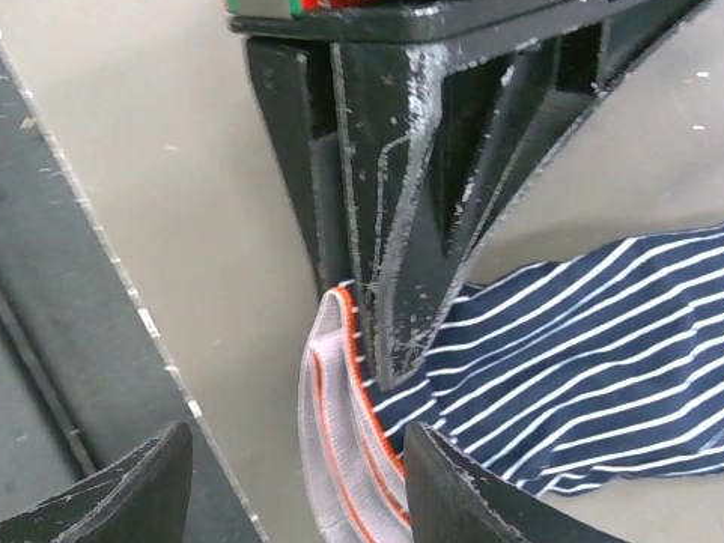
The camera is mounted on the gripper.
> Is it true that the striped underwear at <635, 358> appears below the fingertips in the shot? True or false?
false
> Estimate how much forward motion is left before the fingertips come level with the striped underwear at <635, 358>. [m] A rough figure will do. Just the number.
0.05
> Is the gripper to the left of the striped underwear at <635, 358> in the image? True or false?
true
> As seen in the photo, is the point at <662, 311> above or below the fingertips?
above
